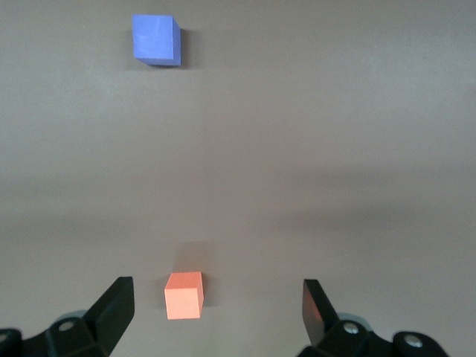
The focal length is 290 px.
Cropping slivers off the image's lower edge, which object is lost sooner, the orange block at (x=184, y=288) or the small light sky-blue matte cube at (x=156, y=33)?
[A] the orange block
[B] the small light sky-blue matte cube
[A]
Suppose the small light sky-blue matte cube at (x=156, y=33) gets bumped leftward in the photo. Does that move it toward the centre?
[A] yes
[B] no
[B]
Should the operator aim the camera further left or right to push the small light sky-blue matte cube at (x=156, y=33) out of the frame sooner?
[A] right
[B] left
[A]
